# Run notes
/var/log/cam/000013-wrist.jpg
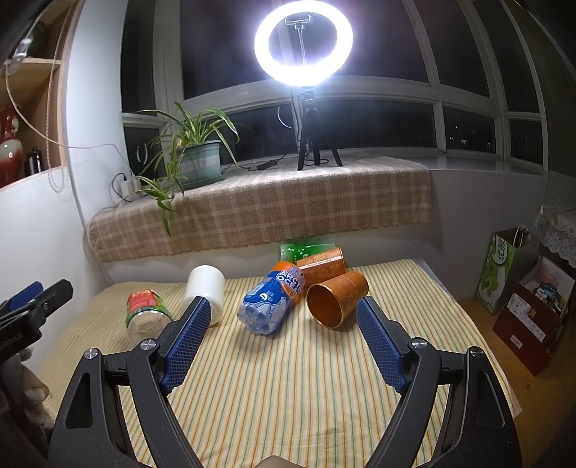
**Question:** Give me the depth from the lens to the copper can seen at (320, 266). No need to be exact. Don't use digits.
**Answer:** Three hundred eighty millimetres

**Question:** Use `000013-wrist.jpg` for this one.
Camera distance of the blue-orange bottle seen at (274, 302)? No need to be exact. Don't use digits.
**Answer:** Three hundred four millimetres

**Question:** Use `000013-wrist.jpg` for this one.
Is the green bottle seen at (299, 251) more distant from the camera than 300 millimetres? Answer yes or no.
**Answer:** Yes

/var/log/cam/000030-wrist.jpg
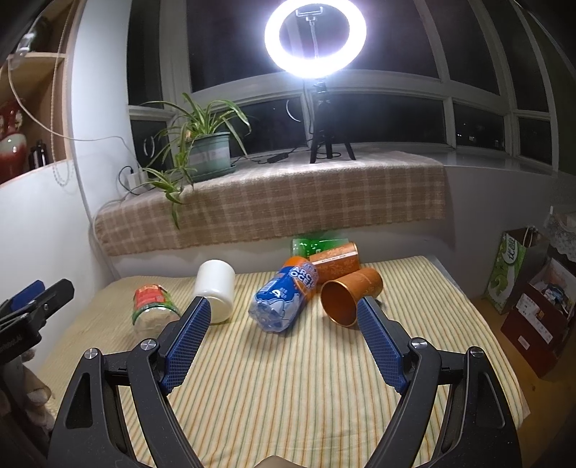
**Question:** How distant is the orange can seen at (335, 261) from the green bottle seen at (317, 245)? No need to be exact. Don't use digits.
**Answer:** Seventy-four millimetres

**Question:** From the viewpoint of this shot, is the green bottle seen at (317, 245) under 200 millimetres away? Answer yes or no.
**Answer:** No

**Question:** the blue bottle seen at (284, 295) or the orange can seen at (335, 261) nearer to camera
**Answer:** The blue bottle

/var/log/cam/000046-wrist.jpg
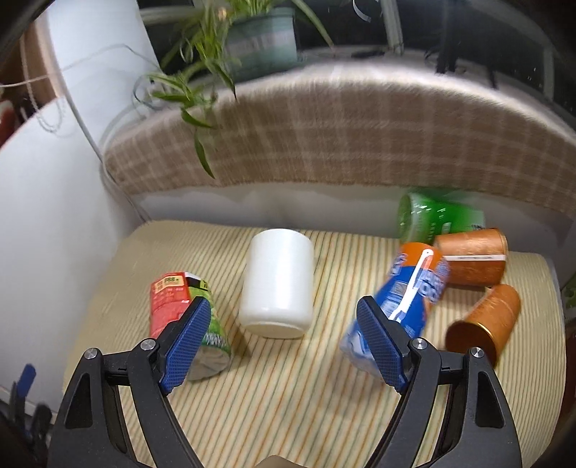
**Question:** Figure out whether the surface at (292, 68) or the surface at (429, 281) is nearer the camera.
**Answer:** The surface at (429, 281)

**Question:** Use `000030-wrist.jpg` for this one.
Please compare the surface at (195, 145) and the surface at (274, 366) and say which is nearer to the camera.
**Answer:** The surface at (274, 366)

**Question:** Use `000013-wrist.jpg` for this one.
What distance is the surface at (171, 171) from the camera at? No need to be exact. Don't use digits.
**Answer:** Four hundred millimetres

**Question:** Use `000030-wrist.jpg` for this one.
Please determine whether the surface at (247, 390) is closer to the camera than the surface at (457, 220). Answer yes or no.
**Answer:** Yes

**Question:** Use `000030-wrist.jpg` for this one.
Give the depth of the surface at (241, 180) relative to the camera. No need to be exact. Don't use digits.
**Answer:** Four hundred twenty-six millimetres

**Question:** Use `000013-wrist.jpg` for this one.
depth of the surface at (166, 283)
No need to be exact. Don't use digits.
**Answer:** Four hundred ninety-three millimetres

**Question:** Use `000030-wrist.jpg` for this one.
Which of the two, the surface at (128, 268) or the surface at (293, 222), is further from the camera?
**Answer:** The surface at (128, 268)

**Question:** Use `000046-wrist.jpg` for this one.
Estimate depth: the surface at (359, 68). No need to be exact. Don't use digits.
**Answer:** Two hundred six millimetres

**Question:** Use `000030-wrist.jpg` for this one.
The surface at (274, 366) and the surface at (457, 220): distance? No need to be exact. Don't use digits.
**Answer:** Five hundred twenty-two millimetres

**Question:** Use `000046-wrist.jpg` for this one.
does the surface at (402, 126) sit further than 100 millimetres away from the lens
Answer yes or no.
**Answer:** Yes

